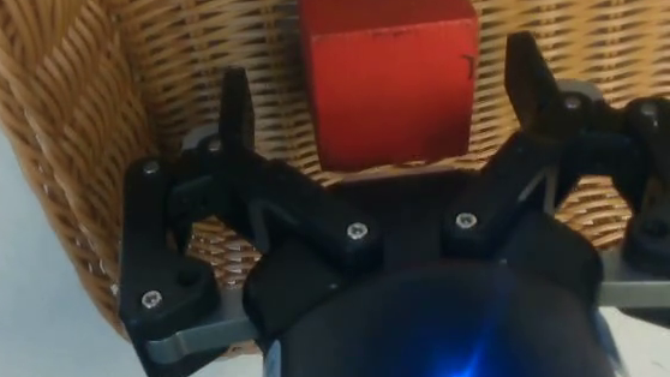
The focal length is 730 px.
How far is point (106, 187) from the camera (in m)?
0.255
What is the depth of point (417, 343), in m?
0.111
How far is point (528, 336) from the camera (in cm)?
11.1
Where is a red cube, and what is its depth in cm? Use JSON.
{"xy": [388, 25], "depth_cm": 20.6}
